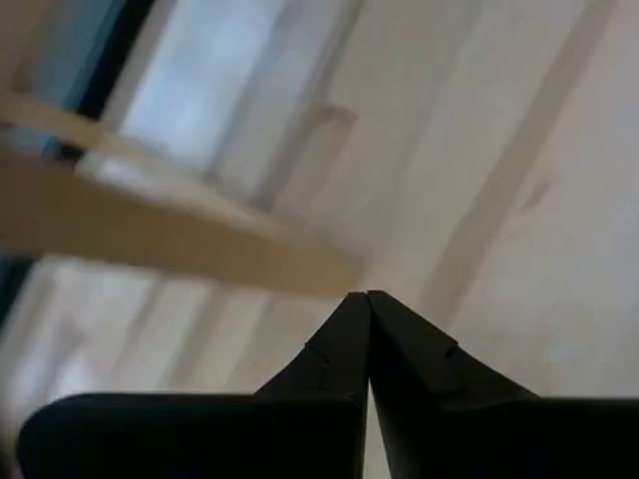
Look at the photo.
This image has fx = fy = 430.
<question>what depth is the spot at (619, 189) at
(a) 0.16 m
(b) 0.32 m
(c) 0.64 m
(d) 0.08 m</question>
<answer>(a)</answer>
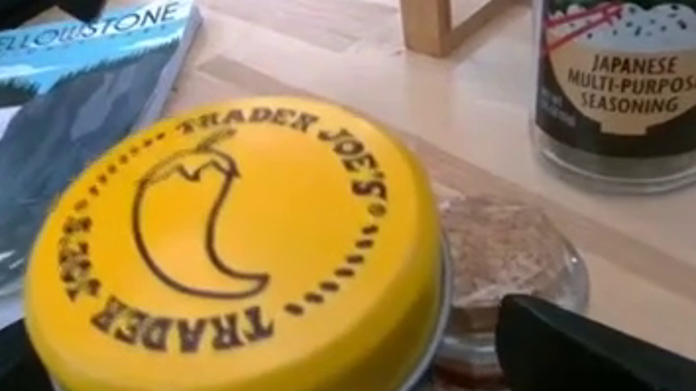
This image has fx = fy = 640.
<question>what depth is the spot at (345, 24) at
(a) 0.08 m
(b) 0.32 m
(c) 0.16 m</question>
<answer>(b)</answer>
